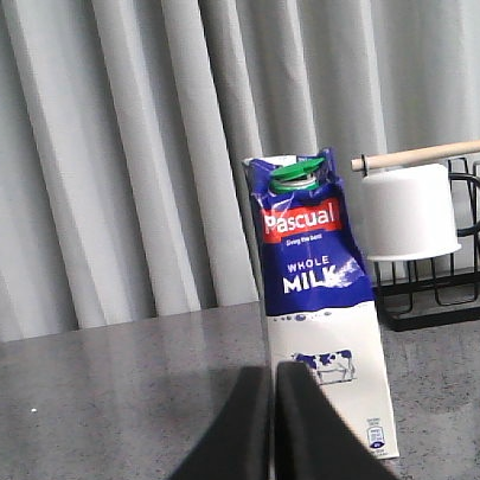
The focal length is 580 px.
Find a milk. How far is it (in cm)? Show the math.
Position in the image: (319, 298)
Opposite edges: (265, 318), (374, 299)
Span in the image = sqrt((374 - 265)^2 + (318 - 299)^2) = 111 px
Physical span ≈ 6.6 cm
Depth = focal length * physical span / span in the image = 580 * 6.6 / 111 = 34.5 cm
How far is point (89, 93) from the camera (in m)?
0.742
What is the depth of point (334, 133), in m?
0.790
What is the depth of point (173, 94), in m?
0.754
